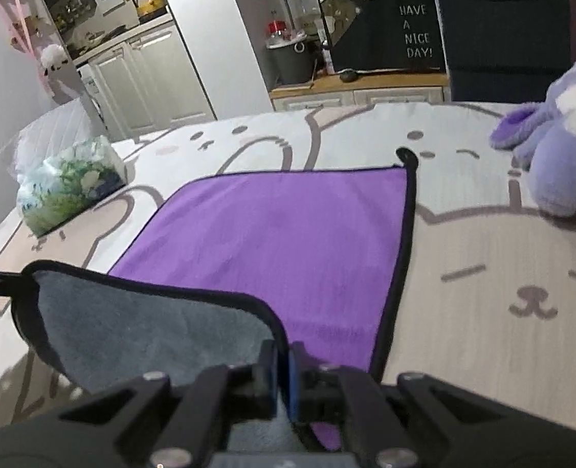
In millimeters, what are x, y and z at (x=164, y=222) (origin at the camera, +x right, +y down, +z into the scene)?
(-138, -14, 412)

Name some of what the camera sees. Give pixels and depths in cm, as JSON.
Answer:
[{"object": "towel", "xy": [284, 226], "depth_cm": 34.5}]

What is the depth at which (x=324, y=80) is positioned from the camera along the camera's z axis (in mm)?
2083

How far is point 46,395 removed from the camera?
0.272 metres

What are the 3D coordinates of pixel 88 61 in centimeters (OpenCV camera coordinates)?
(-148.8, -133.5, 238.2)

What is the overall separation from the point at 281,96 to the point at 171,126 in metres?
0.950

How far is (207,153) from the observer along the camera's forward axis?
1.724ft

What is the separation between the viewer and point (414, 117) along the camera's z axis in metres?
0.447

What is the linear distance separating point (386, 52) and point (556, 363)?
199.4 centimetres

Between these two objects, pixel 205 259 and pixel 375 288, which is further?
pixel 205 259

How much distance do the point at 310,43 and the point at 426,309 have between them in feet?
7.071

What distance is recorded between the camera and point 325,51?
2.050 metres

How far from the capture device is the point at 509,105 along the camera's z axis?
41.9 centimetres

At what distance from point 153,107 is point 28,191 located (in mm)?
2315

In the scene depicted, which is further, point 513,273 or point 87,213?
point 87,213

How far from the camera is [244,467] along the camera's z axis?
0.053m

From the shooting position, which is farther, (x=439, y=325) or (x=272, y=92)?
(x=272, y=92)

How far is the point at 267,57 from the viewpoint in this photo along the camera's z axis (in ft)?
6.924
